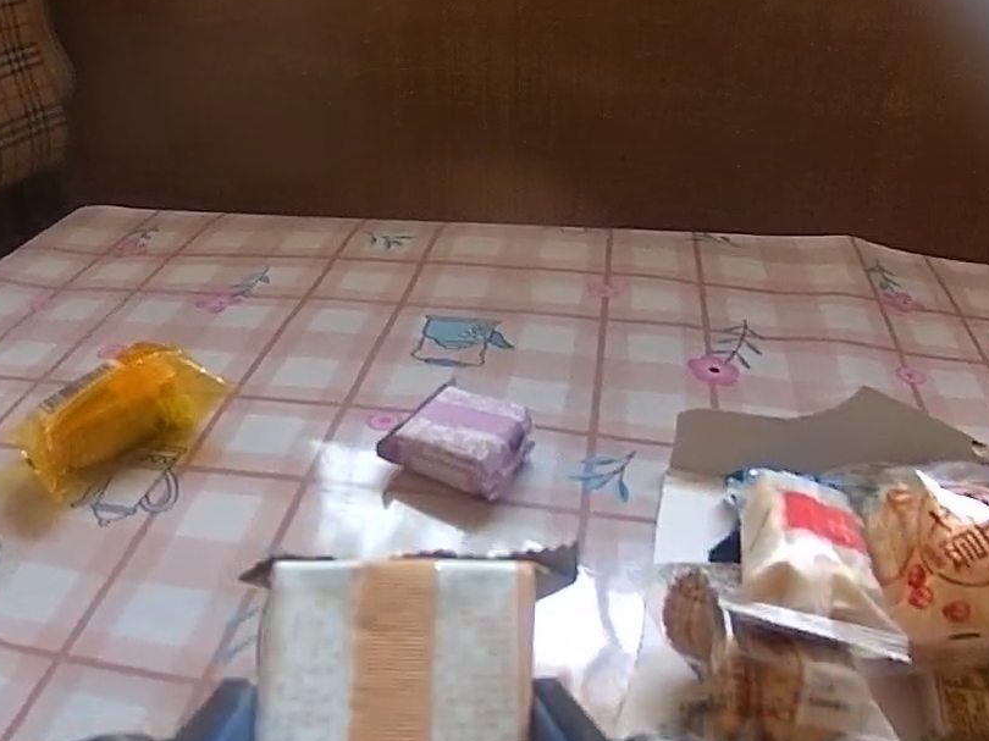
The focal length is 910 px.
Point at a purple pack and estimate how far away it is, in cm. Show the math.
Location: (470, 443)
Edge pixels: (409, 416), (524, 461)
Apparent span = √((524 - 409)² + (461 - 416)²) = 123 px
Real span ≈ 5.6 cm
Distance from the camera = focal length × real span / apparent span = 910 × 5.6 / 123 = 41.4 cm
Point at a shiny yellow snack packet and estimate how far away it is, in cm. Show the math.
Location: (152, 394)
Edge pixels: (94, 368), (140, 446)
Apparent span = √((140 - 94)² + (446 - 368)²) = 91 px
Real span ≈ 4.5 cm
Distance from the camera = focal length × real span / apparent span = 910 × 4.5 / 91 = 45.0 cm
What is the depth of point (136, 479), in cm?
42.5
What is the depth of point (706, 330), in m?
0.523
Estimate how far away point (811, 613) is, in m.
0.241
